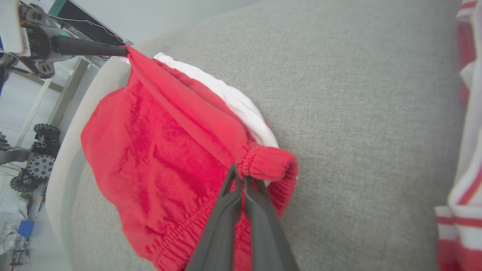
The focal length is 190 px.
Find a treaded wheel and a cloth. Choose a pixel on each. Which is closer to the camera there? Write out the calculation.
Treaded wheel: at (40, 164), depth ≈ 131.0 cm
Cloth: at (163, 147), depth ≈ 19.3 cm
Comparison: 19.3 < 131.0
Answer: cloth
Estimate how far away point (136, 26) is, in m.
0.76
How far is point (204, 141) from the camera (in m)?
0.16
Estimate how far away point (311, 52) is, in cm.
17.5
